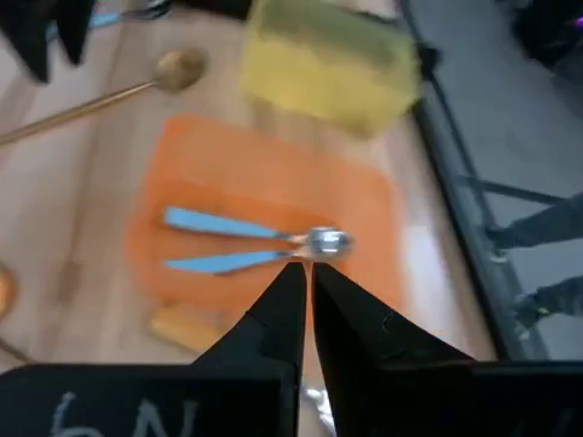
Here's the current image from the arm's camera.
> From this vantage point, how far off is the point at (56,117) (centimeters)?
approximately 32.4 centimeters
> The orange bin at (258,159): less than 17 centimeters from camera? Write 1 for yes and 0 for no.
0
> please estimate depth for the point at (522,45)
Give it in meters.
approximately 3.110 meters
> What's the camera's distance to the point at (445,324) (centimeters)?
approximately 34.9 centimeters
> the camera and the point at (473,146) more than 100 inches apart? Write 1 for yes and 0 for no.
0
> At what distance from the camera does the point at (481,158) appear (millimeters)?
approximately 2071 millimeters
